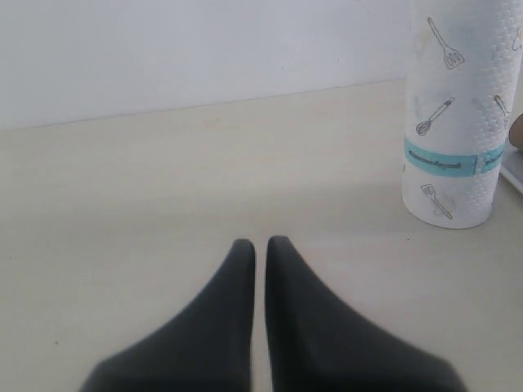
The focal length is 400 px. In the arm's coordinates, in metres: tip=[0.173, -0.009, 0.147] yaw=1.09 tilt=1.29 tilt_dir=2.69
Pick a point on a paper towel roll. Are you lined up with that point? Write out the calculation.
Paper towel roll: pixel (467, 41)
Going straight down, the gripper lands: below the picture
Gap right in the picture: about 0.141 m
Gap up in the picture: about 0.205 m
Picture right, in the arm's axes = (cos(yaw), sin(yaw)) = (cos(1.09), sin(1.09)) = (0.462, 0.887)
Picture up, in the arm's axes = (-sin(yaw), cos(yaw)) = (-0.887, 0.462)
Move = gap right * picture right + gap up * picture up = 0.141 * (0.462, 0.887) + 0.205 * (-0.887, 0.462) = (-0.117, 0.220) m
New position = tip + move = (0.173, -0.009) + (-0.117, 0.220) = (0.056, 0.211) m
Length of the move = sqrt((-0.117)^2 + 0.220^2) = 0.249 m
Lined up (within 0.02 m)? 0.249 >= 0.02, so no
